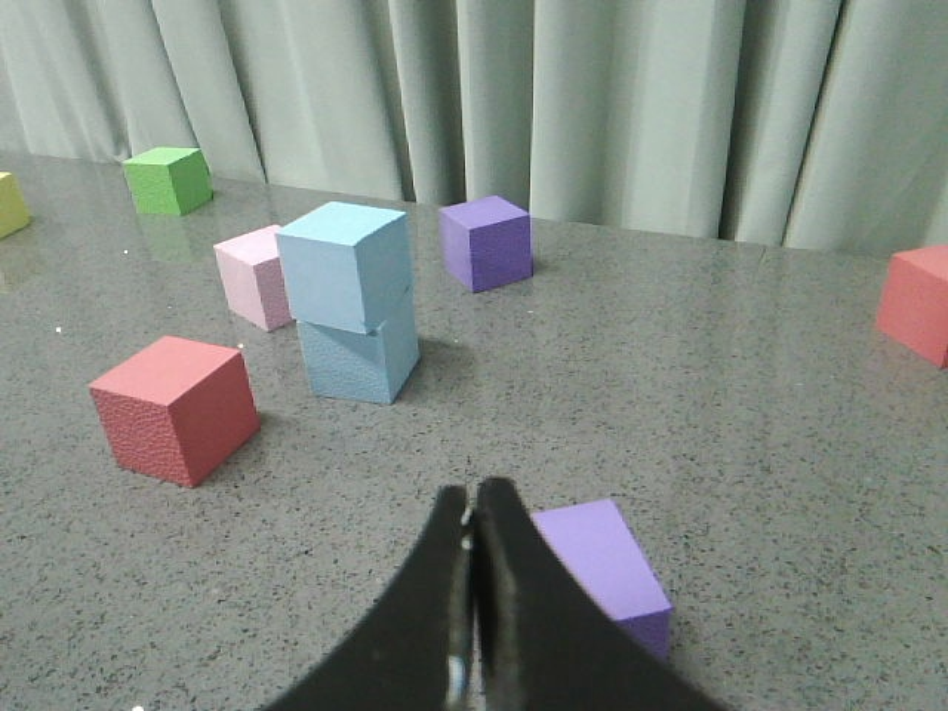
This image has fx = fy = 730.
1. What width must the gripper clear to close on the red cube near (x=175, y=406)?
About 0.090 m
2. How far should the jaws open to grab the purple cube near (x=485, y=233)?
About 0.079 m
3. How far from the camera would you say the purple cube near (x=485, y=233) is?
About 0.608 m
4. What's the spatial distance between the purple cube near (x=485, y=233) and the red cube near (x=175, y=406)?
About 0.295 m
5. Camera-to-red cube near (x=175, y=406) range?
About 0.406 m
